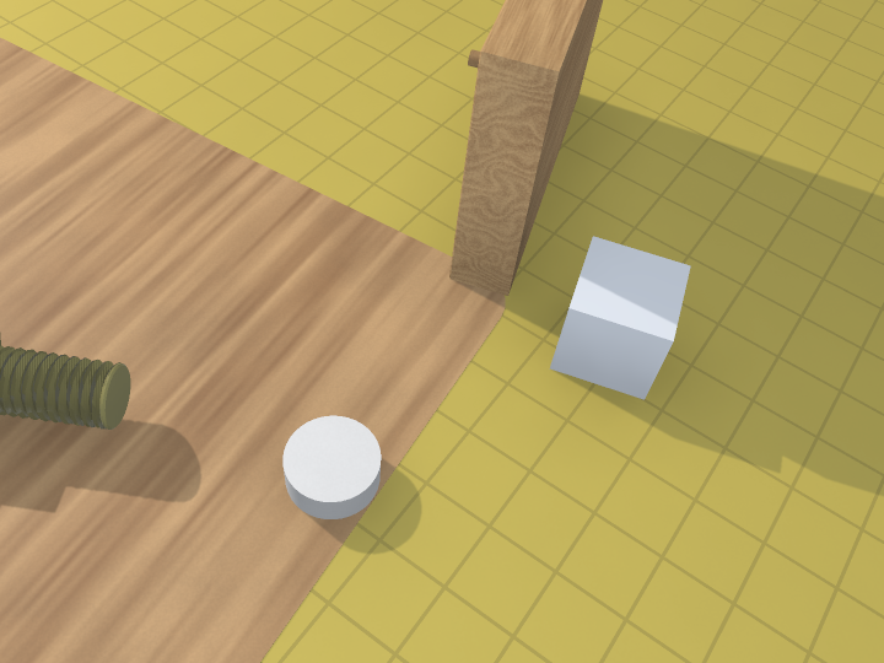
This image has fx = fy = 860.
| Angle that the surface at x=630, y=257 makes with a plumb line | 90° |
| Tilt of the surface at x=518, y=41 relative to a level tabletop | 0° |
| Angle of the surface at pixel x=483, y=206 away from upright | 0° |
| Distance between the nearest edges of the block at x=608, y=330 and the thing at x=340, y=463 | 6.6 cm |
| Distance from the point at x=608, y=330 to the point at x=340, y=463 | 8.9 cm |
